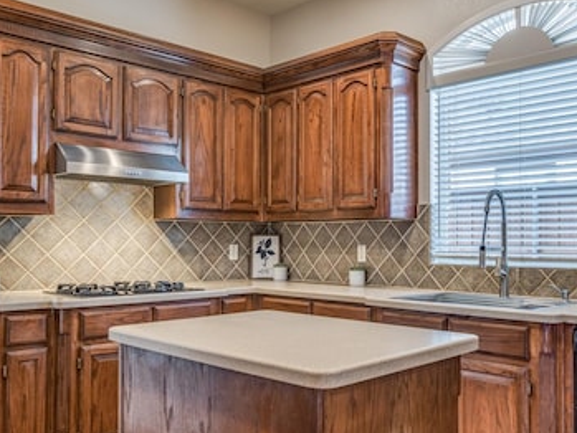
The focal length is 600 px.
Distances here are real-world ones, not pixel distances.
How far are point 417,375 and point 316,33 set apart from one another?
3.53 meters

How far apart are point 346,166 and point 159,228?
1.41 metres

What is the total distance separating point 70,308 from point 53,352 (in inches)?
9.7

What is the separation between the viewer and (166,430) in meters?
1.78

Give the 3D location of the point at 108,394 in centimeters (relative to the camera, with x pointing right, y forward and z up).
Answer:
(-96, 335, -96)

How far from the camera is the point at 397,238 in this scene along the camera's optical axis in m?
3.91

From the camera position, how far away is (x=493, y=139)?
343 centimetres

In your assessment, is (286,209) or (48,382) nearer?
(48,382)

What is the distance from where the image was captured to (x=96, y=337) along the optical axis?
332 centimetres

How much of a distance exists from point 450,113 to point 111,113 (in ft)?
6.73

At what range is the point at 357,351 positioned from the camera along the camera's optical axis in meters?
1.52

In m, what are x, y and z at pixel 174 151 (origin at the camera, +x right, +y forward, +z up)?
(-0.73, 4.06, 0.42)

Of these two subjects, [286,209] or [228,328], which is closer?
[228,328]

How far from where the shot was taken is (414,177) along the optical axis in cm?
379

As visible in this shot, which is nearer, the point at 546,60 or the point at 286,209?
the point at 546,60

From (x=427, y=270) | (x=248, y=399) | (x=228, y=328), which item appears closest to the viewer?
(x=248, y=399)

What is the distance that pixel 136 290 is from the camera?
12.0 ft

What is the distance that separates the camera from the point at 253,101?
450 cm

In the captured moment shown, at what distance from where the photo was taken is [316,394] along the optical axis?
4.46ft

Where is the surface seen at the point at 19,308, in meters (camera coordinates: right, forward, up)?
(-1.32, 3.14, -0.46)

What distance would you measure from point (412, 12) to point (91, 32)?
1.96m

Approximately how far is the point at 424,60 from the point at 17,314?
272 cm

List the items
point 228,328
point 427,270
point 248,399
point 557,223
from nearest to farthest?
point 248,399
point 228,328
point 557,223
point 427,270
